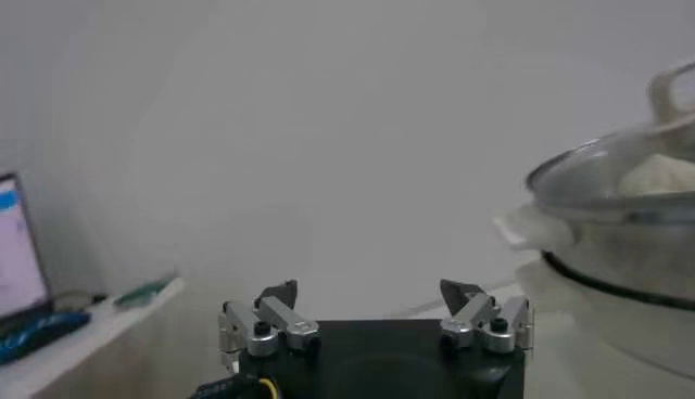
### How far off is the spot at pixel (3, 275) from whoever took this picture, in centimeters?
Approximately 62.2 centimeters.

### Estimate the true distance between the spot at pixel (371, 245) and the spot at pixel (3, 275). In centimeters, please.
Best guess: 64.7 centimeters.

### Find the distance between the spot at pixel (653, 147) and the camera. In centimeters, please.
It's 39.1 centimeters away.

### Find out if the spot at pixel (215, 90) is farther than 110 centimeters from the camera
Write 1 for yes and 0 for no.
0

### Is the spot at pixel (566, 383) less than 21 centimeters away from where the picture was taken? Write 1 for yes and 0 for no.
0

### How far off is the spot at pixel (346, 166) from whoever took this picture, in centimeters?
Somewhere near 62.3 centimeters.

